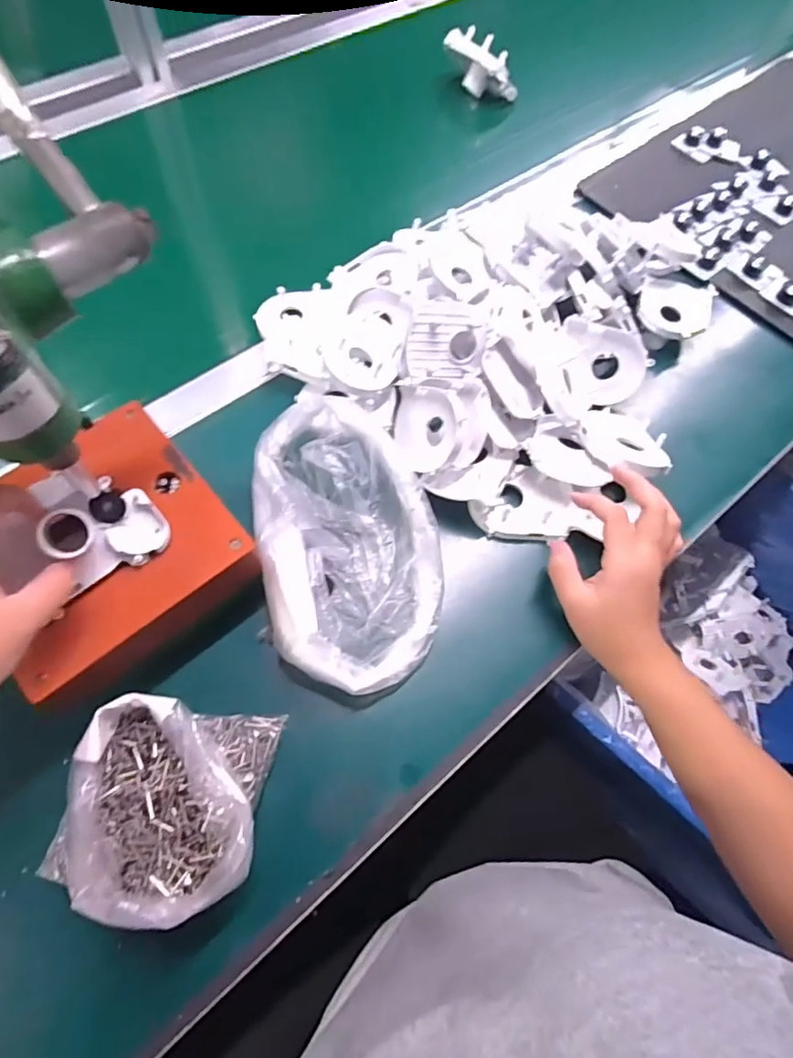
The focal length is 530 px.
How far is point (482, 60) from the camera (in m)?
0.657
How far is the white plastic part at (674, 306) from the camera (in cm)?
53.0
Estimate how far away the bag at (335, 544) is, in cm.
41.0
